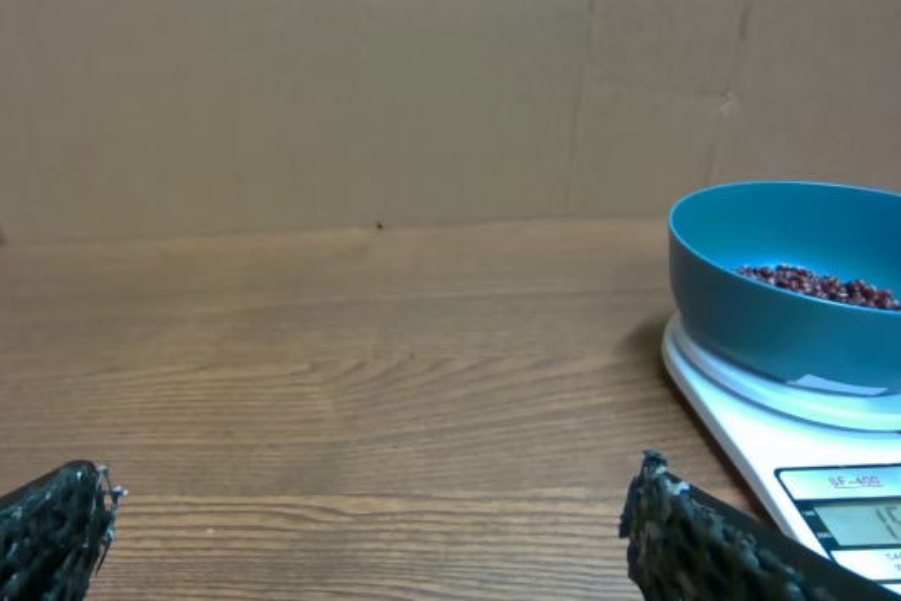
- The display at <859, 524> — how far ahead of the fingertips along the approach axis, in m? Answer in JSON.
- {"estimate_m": 0.103}
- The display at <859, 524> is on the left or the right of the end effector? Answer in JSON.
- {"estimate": "right"}
